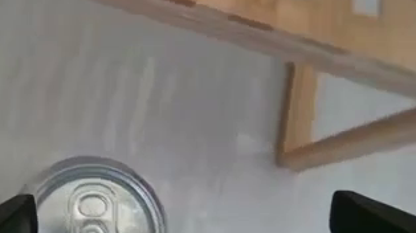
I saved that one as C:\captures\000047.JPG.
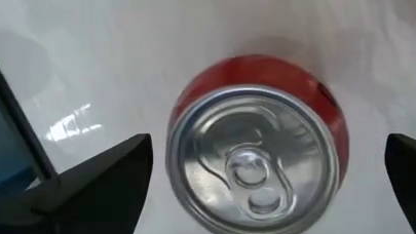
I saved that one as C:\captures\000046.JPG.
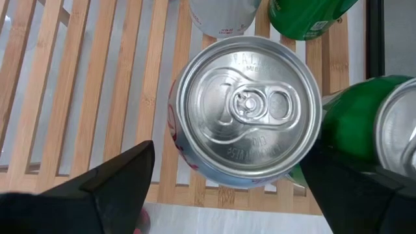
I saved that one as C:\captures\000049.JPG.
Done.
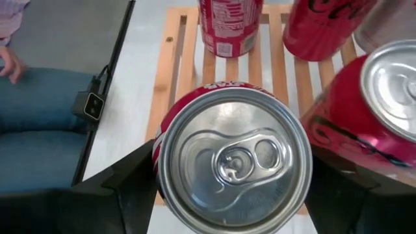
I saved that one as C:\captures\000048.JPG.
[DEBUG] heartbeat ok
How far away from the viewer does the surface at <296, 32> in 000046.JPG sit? Depth: 0.203 m.
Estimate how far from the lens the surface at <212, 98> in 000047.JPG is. Depth: 0.318 m.
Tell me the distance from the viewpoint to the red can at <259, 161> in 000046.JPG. Around 0.094 m.
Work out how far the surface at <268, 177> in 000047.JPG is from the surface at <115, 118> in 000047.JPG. Somewhere around 0.116 m.
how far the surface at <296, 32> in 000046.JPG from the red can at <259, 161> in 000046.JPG Close to 0.133 m.
